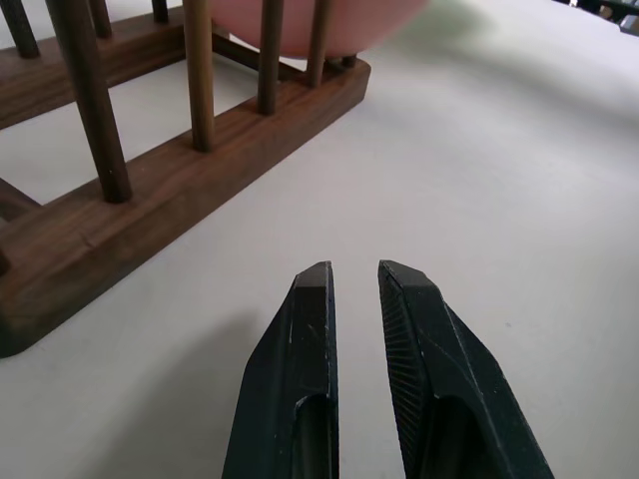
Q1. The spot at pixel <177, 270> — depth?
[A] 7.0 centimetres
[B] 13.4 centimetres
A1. [B] 13.4 centimetres

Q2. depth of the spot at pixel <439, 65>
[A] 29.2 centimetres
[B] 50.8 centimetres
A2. [A] 29.2 centimetres

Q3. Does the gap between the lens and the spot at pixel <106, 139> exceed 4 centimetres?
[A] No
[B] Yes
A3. [B] Yes

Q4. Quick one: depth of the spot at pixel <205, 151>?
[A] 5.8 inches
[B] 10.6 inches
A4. [A] 5.8 inches

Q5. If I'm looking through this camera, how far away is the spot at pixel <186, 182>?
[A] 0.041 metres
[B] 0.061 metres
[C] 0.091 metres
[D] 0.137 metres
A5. [D] 0.137 metres

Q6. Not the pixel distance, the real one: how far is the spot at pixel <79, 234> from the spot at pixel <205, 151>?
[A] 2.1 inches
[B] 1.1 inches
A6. [A] 2.1 inches

